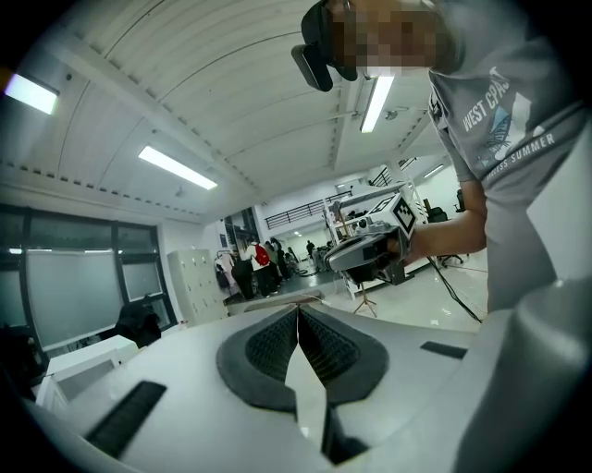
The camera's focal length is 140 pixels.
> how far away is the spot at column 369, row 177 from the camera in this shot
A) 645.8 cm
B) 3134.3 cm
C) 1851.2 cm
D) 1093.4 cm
A
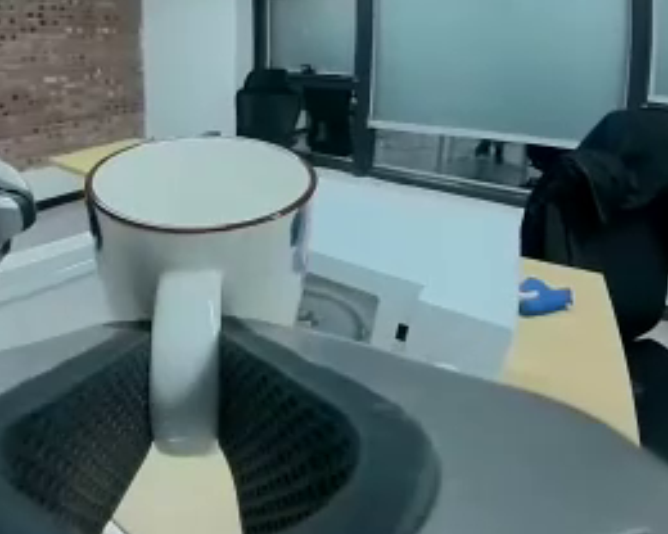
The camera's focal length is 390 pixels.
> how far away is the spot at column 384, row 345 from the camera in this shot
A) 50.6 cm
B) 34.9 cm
A
